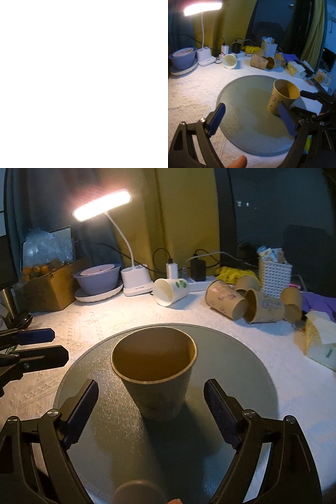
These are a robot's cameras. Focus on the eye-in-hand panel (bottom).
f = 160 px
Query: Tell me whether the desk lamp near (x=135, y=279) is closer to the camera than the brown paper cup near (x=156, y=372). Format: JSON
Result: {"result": false}
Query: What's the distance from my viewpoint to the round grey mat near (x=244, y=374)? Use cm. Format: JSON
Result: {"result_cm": 20.3}
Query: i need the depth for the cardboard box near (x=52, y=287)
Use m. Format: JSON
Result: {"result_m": 0.372}
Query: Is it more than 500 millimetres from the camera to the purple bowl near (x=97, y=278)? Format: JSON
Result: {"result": false}
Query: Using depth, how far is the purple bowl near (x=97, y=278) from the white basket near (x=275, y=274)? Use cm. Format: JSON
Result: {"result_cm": 52.8}
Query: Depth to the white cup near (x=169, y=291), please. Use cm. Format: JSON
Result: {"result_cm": 37.5}
